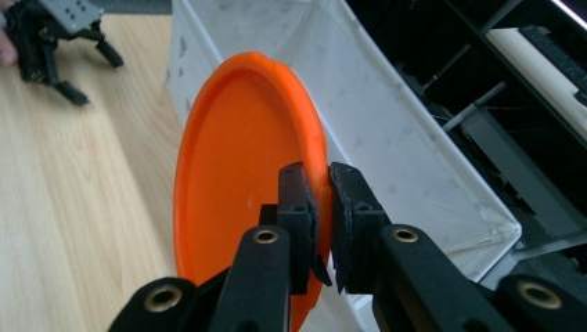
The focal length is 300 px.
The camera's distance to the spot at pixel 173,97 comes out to 471mm.
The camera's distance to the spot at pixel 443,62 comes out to 1897mm.
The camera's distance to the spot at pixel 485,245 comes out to 389mm.
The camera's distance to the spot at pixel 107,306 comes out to 327mm.
